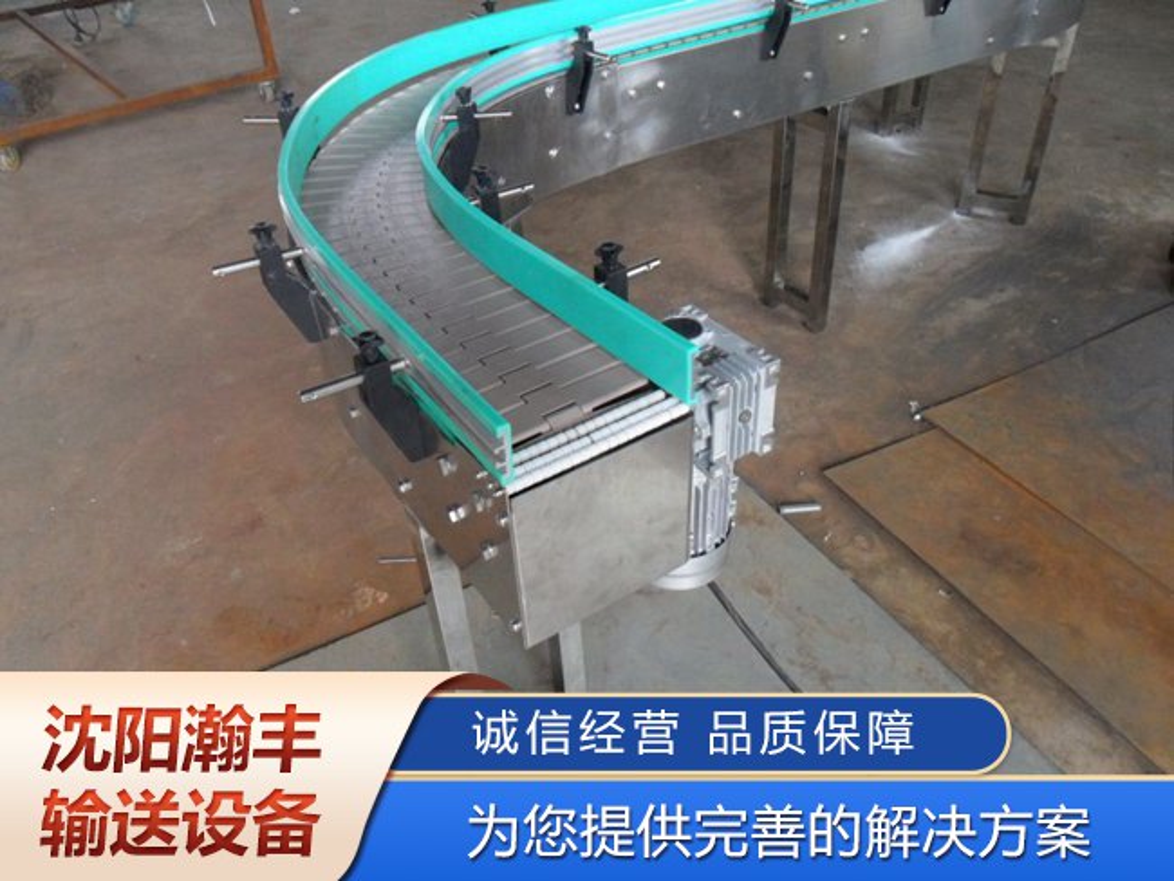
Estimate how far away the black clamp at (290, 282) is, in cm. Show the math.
Opposite edges: (251, 227), (322, 341)
Actual size ≈ 15.1 cm
Size in the image = √((322 − 251)² + (341 − 227)²) = 134 px
Focal length ≈ 920 px
Depth = focal length × actual size ÷ size in the image = 920 × 15.1 ÷ 134 = 103.7 cm
